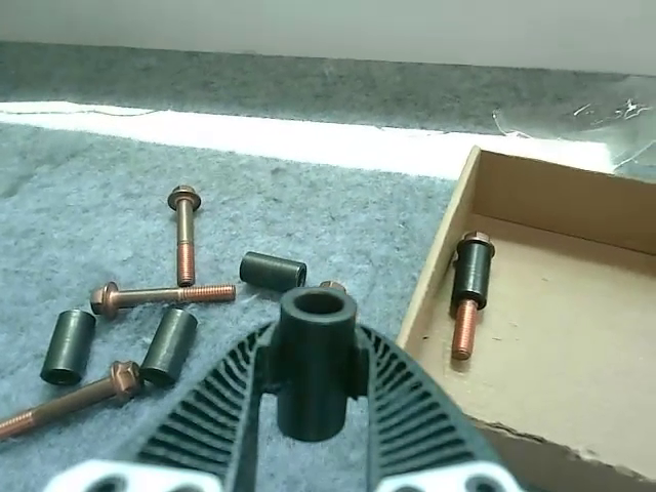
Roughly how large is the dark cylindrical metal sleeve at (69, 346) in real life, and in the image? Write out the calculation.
Actual size ≈ 3.7 cm
Edge pixels: (58, 384), (81, 311)
Apparent size = sqrt((81 - 58)^2 + (384 - 311)^2) = 77 px
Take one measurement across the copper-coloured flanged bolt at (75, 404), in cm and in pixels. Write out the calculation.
Actual size ≈ 6.1 cm
Edge pixels: (17, 435), (137, 372)
Apparent size = sqrt((137 - 17)^2 + (435 - 372)^2) = 136 px
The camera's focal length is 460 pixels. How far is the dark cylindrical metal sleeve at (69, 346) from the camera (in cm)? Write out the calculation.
Distance = focal length * actual size / apparent size = 460 * 3.7 / 77 = 22.1 cm
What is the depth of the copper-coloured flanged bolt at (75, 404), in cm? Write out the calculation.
Distance = focal length * actual size / apparent size = 460 * 6.1 / 136 = 20.6 cm
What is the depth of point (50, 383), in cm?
23.1
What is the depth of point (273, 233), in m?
0.296
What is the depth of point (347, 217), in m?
0.302
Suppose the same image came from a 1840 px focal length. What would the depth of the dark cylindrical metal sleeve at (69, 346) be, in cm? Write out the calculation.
Distance = focal length * actual size / apparent size = 1840 * 3.7 / 77 = 88.4 cm
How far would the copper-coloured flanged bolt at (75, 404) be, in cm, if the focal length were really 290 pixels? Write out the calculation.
Distance = focal length * actual size / apparent size = 290 * 6.1 / 136 = 13.0 cm
